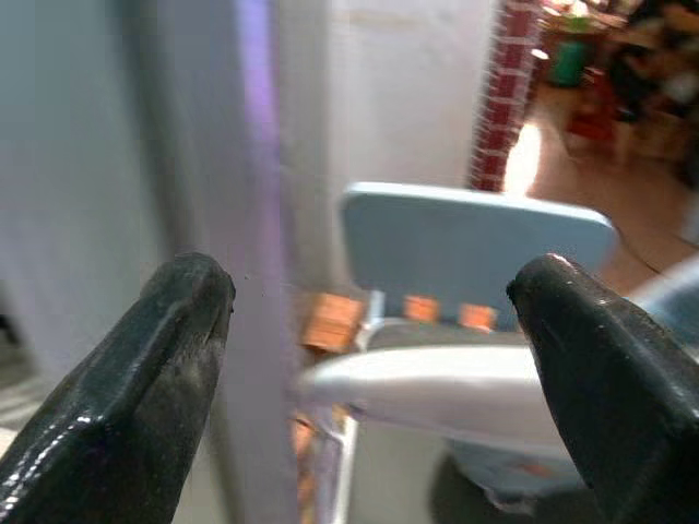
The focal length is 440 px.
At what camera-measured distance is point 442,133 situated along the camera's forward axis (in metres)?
0.911

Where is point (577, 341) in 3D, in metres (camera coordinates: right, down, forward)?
(0.039, 0.014, 0.076)

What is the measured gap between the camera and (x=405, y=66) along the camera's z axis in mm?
870

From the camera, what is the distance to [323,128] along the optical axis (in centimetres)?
93.1

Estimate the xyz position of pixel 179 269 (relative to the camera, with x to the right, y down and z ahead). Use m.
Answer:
(-0.034, 0.002, 0.087)

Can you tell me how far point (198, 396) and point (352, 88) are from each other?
0.916 meters

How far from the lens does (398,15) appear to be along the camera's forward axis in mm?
837

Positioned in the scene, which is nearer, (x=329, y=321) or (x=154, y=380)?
(x=154, y=380)

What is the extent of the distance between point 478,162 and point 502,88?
5.76 inches

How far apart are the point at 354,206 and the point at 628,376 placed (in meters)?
0.574

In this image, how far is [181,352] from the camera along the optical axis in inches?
2.78

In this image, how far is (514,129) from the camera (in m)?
0.858

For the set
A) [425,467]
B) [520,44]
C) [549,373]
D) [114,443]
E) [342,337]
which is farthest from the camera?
[342,337]

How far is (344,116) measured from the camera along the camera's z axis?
3.085 feet

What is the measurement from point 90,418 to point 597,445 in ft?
0.248

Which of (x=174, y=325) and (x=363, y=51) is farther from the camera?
(x=363, y=51)

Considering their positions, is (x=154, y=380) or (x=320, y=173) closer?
(x=154, y=380)

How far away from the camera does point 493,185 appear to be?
0.918 m

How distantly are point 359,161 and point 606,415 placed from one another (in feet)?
3.103

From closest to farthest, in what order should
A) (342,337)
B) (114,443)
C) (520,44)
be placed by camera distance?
(114,443) < (520,44) < (342,337)

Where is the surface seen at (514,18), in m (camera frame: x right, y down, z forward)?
(0.291, -0.428, 0.777)

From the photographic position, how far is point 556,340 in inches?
3.31
